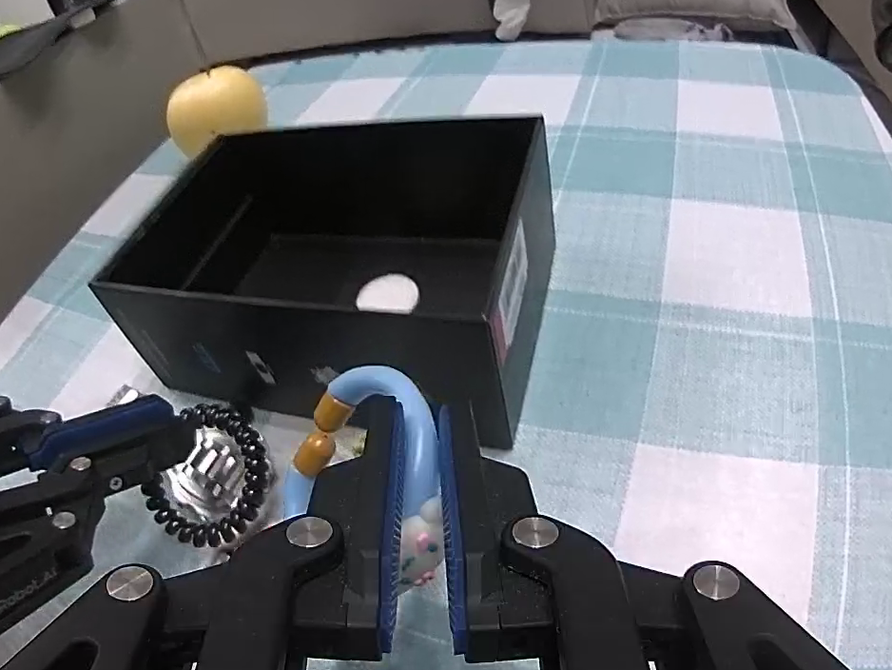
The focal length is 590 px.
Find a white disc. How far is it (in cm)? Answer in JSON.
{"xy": [389, 289], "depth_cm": 28.0}
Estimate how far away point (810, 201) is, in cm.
26.7
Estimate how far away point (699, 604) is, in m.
0.06
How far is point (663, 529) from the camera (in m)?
0.17
